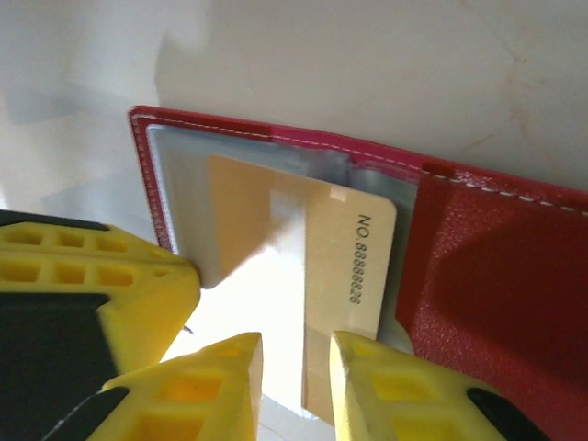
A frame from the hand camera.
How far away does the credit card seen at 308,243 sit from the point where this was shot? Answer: roughly 9.0 cm
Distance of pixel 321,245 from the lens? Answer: roughly 8.8 cm
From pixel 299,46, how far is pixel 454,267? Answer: roughly 6.1 cm
